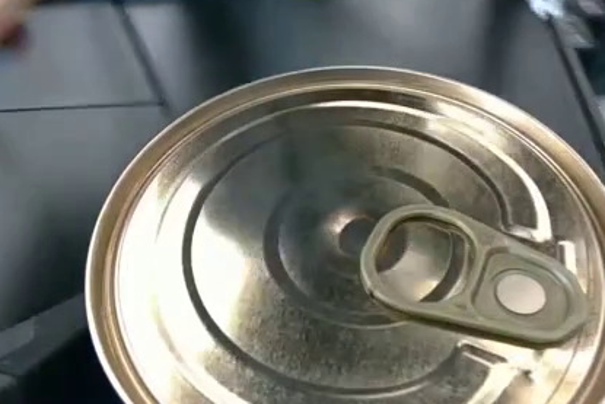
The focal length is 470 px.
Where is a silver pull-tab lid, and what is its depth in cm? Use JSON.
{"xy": [516, 302], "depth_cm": 7.2}
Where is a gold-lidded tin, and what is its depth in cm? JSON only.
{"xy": [266, 360], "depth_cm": 7.2}
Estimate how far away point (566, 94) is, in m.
0.35
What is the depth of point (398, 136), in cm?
9.3
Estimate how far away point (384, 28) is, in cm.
43.1
